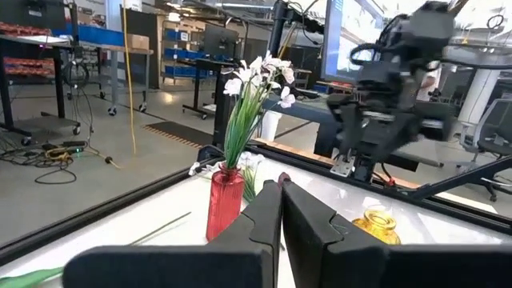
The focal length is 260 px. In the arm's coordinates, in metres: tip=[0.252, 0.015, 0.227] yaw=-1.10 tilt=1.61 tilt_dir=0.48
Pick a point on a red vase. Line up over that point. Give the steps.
Red vase: pixel (226, 190)
Where the gripper would land: below the picture
Error right in the picture ≈ -0.035 m
Error up in the picture ≈ 0.249 m
Picture right, in the arm's axes = (cos(yaw), sin(yaw)) = (cos(-1.10), sin(-1.10)) = (0.454, -0.891)
Picture up, in the arm's axes = (-sin(yaw), cos(yaw)) = (0.891, 0.454)
Move = error right × picture right + error up × picture up = -0.035 × (0.454, -0.891) + 0.249 × (0.891, 0.454) = (0.206, 0.144) m
Target = tip + move = (0.252, 0.015) + (0.206, 0.144) = (0.458, 0.159) m
Distance to move = √(0.206² + 0.144²) = 0.251 m
Already lined up (within 0.02 m)? 0.251 ≥ 0.02, so no
